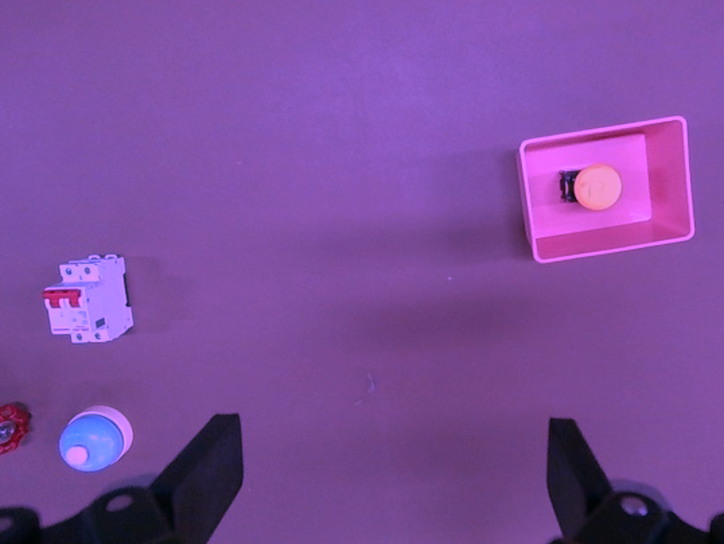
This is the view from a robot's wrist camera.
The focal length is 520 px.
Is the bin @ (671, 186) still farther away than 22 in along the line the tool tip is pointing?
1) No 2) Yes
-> 1
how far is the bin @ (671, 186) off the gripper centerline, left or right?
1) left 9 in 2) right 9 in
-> 2
